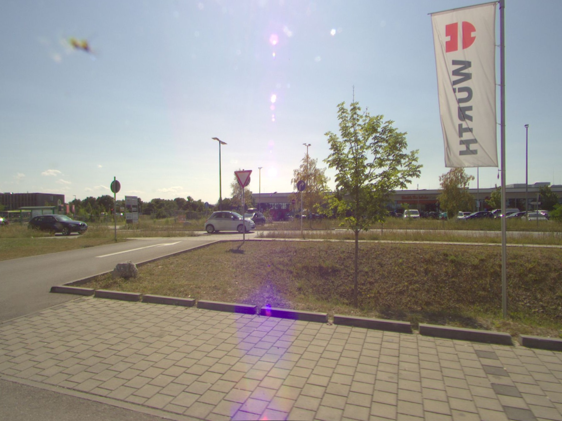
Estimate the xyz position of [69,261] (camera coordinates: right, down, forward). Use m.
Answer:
(-6.22, 1.43, 9.85)

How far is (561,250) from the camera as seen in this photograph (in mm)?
11303

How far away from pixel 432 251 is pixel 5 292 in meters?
11.6

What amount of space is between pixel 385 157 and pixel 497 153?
2753 mm

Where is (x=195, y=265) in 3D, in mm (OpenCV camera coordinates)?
(-2371, 1448, 9406)

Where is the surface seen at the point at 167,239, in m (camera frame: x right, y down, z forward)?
(-5.59, 1.37, 16.75)

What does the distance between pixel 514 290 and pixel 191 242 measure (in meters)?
11.4

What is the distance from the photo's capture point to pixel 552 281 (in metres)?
9.82

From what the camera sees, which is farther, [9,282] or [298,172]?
[298,172]

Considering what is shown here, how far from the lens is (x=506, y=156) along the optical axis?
28.5ft

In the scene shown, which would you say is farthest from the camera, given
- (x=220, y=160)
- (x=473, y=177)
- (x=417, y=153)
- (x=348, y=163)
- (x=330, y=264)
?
(x=473, y=177)

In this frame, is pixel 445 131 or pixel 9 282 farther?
pixel 445 131

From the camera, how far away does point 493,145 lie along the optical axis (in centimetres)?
893

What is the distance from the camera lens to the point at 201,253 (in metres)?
11.1

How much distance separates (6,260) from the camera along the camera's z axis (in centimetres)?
995

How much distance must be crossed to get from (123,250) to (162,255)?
7.91 ft

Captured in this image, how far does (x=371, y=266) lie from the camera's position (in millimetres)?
11449

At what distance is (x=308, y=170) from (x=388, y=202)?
3387 centimetres

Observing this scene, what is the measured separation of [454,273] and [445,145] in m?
3.69

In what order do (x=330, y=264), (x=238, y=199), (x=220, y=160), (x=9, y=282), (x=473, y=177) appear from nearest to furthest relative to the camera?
(x=9, y=282) → (x=330, y=264) → (x=220, y=160) → (x=473, y=177) → (x=238, y=199)

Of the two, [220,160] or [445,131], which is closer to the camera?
[445,131]

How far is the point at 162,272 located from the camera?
8.23 m

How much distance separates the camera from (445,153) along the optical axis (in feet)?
32.5
